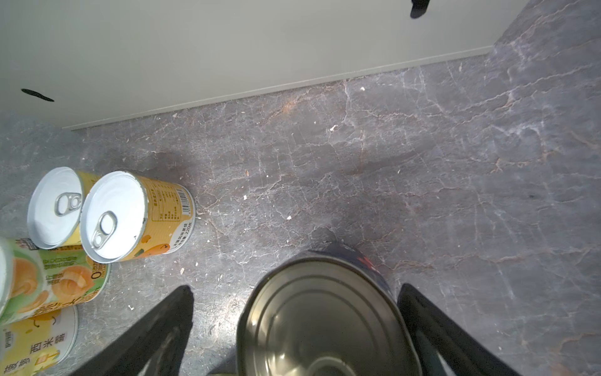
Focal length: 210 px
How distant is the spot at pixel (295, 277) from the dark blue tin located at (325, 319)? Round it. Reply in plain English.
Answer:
The Euclidean distance from the dark blue tin located at (325, 319) to the spot at pixel (295, 277) measures 2 cm.
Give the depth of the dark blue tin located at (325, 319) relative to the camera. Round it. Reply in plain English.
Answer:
In this image, the depth of the dark blue tin located at (325, 319) is roughly 8 cm.
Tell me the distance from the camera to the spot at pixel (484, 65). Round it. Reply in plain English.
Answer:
The spot at pixel (484, 65) has a depth from the camera of 19 cm.
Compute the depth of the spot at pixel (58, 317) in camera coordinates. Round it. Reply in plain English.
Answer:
Seen from the camera, the spot at pixel (58, 317) lies at a depth of 24 cm.
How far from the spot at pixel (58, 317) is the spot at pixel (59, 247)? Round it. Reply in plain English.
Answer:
Between the spot at pixel (59, 247) and the spot at pixel (58, 317), the distance is 9 cm.
